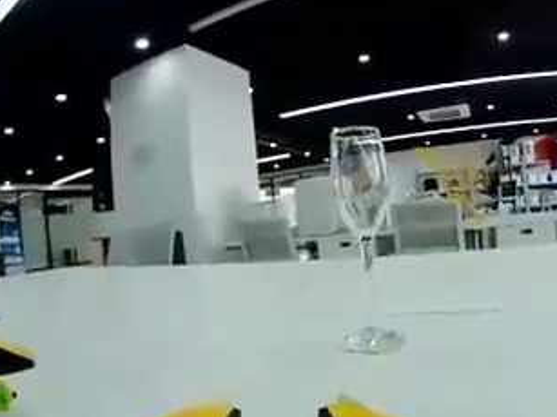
**Question:** How far back from the lens is the spot at [378, 93]? In m, please.
**Answer:** about 4.63 metres

**Question:** Work out how far the spot at [554, 162] is from the camera's viewpoint. In m, please.
**Answer:** about 3.79 metres

**Question:** Pick the farther one: the spot at [400, 245] or the spot at [2, 385].
**Answer:** the spot at [400, 245]

**Question:** closer one? the spot at [470, 44] / the spot at [222, 254]
**Answer:** the spot at [222, 254]

**Question:** How far do you reckon the spot at [222, 254] is from the spot at [470, 44]? In m, please.
**Answer:** about 3.43 metres

**Question:** Looking at this photo, what's the depth of the spot at [160, 218]? In m, please.
**Answer:** about 2.94 metres

**Question:** Please estimate how far the spot at [378, 93] lies from the spot at [2, 385]. In m, please.
**Answer:** about 4.94 metres

